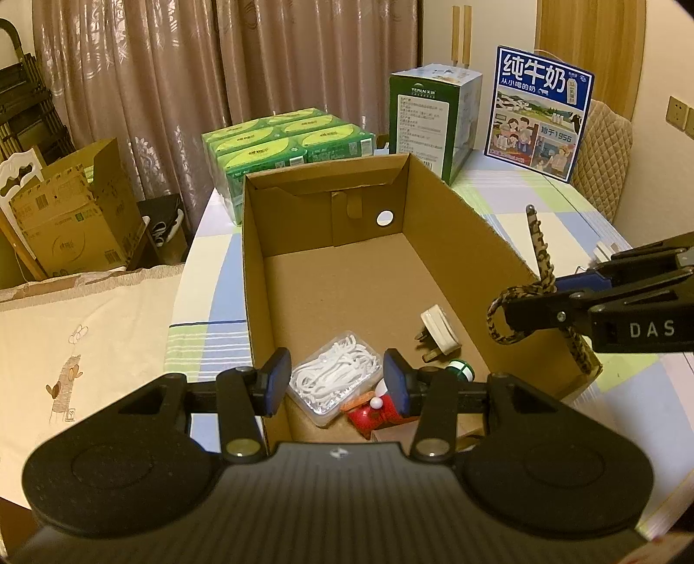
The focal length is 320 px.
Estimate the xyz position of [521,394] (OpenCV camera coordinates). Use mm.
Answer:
(54, 35, 80)

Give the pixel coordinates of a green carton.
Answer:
(433, 117)

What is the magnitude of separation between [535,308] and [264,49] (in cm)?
142.9

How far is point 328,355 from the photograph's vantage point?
29.6 cm

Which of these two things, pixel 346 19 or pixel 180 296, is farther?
pixel 346 19

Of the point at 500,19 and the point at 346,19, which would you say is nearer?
the point at 500,19

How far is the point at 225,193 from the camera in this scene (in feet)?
1.638

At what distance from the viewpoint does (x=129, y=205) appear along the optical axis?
3.278 feet

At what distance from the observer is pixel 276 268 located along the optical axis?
0.425 meters

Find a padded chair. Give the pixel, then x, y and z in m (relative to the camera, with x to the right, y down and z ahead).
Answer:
(603,165), at (0.792, -0.328, 0.689)

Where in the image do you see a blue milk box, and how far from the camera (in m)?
(542, 113), 0.548 m

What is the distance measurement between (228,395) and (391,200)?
1.252ft

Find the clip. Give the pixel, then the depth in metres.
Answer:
(540, 247), 0.153 metres

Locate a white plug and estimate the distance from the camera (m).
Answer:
(440, 334), 0.297 m

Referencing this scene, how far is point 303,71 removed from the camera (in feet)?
4.093

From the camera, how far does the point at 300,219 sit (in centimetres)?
41.3

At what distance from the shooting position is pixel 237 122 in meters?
1.269

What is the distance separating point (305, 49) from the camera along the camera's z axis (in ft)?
3.828

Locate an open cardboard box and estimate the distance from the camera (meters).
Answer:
[455, 204], 0.315 meters

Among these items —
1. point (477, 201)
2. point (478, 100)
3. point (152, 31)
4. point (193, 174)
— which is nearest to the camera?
point (477, 201)

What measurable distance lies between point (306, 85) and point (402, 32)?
518mm

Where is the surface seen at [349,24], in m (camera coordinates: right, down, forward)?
(0.043, -1.074, 1.085)

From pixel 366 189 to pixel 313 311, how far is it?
0.168 metres
